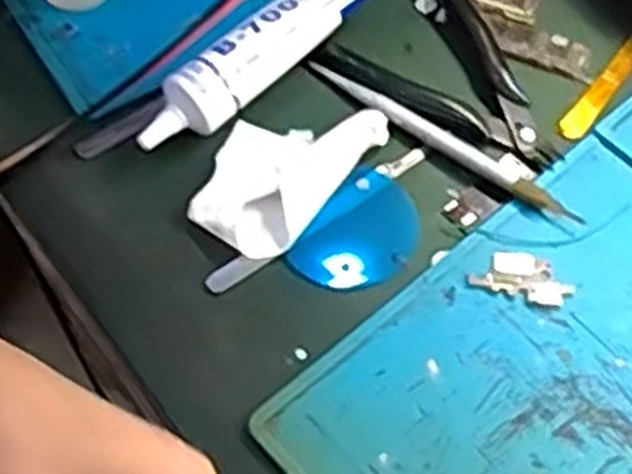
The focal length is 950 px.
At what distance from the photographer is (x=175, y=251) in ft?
1.321

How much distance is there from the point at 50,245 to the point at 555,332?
217mm

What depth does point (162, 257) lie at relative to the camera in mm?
402

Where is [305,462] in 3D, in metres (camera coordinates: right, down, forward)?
(-0.004, 0.086, 0.356)

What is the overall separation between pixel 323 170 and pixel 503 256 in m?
0.088

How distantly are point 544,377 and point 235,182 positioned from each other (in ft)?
0.507

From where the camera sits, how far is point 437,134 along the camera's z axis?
43.4 cm

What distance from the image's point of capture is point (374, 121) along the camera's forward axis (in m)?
0.433

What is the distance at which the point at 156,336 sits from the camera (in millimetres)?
384

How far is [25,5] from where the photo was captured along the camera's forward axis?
471mm

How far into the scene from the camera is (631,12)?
1.542 ft

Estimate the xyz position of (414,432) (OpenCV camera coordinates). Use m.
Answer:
(0.038, 0.075, 0.361)

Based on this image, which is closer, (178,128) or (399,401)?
(399,401)

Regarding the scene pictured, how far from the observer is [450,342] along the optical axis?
38.2 centimetres

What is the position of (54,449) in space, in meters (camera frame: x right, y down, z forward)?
(-0.074, 0.060, 0.266)

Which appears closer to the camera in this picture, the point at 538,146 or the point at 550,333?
the point at 550,333

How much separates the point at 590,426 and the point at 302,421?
11.1cm

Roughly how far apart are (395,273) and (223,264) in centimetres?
7.2

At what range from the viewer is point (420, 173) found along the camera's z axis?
0.425 meters

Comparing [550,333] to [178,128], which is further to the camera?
[178,128]

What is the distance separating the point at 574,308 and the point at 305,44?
0.555 feet
